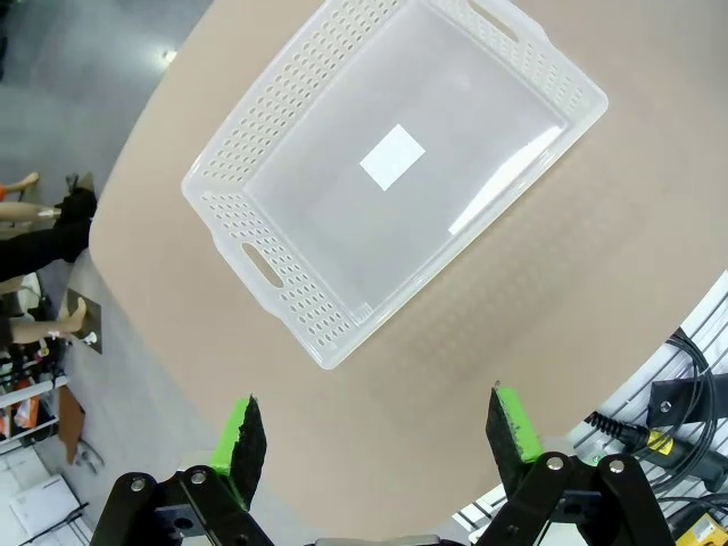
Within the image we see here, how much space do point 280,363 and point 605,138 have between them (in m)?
0.375

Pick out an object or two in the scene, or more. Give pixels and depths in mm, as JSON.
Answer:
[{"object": "small white label", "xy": [393, 156], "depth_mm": 346}]

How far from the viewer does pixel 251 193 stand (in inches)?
15.75

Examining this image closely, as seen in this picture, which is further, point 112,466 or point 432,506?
point 112,466

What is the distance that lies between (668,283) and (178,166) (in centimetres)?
50.9

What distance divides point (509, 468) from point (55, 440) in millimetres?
3126

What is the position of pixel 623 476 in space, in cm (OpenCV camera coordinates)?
(6.4, 4.8, 7.8)

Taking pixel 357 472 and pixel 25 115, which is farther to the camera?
pixel 25 115

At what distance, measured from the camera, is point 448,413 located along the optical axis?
1.192ft

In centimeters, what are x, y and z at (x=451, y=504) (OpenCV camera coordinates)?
(9.1, 23.4, 37.6)

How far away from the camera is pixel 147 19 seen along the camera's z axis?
143.5 cm

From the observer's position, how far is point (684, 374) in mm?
390

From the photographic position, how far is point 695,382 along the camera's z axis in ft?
1.241

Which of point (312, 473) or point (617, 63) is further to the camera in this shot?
point (312, 473)

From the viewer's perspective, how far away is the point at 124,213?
46.9 centimetres

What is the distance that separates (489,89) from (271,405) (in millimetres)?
383

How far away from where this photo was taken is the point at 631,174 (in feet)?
0.920

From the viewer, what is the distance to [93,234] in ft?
1.640
